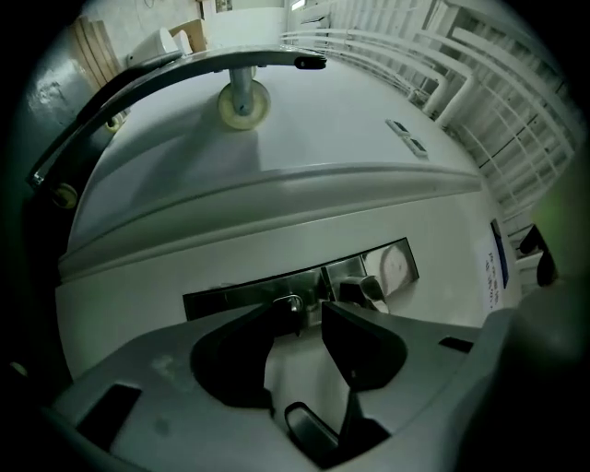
What's the depth to the handle at <366, 290>?
A) 3 in
B) 4 in
C) 2 in
D) 1 in
B)
What's the depth to the metal lock plate at <235, 300>?
A) 5 in
B) 2 in
C) 3 in
D) 1 in
A)
What's the depth to the key at <292, 301>?
A) 1 in
B) 11 in
C) 5 in
D) 3 in
C)
What's the depth to the spot at pixel <388, 131>?
A) 62 in
B) 30 in
C) 7 in
D) 14 in
D)
What's the depth to the spot at pixel <421, 292>?
A) 10 in
B) 7 in
B)
What's the depth to the spot at pixel <314, 254>?
A) 13 in
B) 7 in
B)
Find the distance between the spot at pixel <218, 133> and the camera.
A) 22 in
B) 11 in
B)
